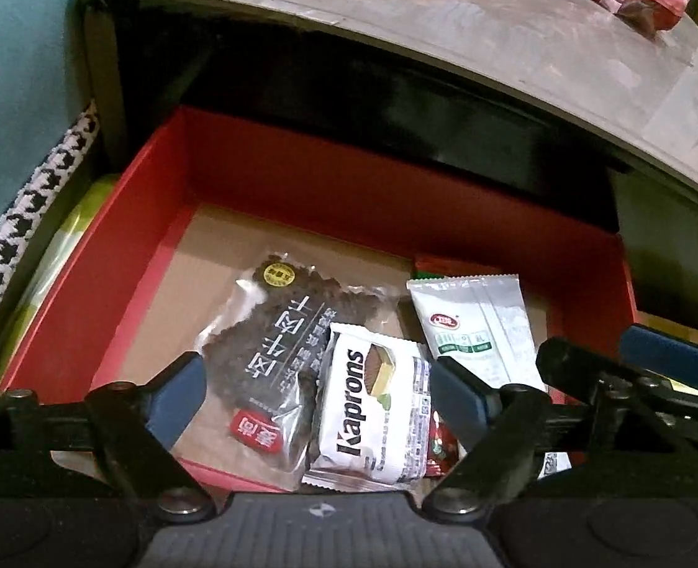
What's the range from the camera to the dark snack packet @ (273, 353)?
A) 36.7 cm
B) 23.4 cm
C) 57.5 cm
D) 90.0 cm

B)

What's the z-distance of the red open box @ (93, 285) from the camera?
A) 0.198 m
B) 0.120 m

A)

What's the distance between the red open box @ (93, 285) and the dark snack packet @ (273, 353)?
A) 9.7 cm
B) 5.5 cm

A)

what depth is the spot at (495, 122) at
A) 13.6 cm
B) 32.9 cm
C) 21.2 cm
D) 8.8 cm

C)

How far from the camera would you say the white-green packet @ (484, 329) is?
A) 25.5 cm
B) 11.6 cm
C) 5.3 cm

A)

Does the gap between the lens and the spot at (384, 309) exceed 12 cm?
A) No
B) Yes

B)

